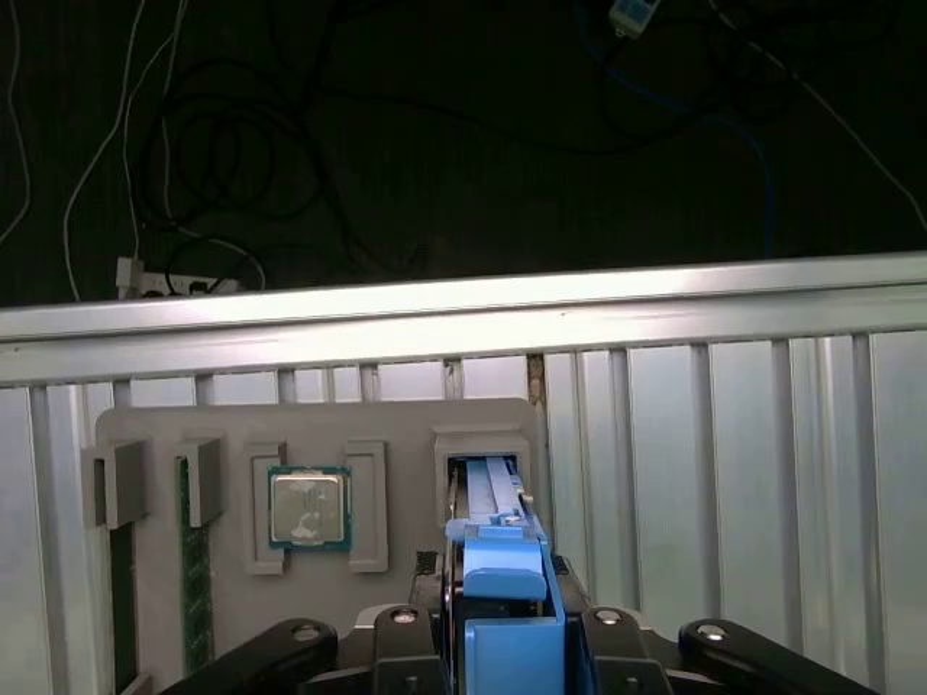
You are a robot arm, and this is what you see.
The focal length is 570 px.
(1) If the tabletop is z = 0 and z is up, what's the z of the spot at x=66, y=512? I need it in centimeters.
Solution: About 0.0 cm.
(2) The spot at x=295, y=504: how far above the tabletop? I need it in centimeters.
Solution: About 2.1 cm.
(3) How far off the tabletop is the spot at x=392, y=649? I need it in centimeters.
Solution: About 18.3 cm.
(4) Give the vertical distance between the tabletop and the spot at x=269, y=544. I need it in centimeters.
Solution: About 1.8 cm.
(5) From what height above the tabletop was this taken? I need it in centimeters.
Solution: About 27.5 cm.
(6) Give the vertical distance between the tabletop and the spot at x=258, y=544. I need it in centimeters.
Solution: About 1.7 cm.
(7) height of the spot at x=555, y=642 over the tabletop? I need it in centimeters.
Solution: About 16.8 cm.
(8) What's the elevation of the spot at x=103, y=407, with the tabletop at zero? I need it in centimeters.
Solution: About 0.0 cm.
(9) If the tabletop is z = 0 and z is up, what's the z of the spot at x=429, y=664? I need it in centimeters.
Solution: About 18.6 cm.
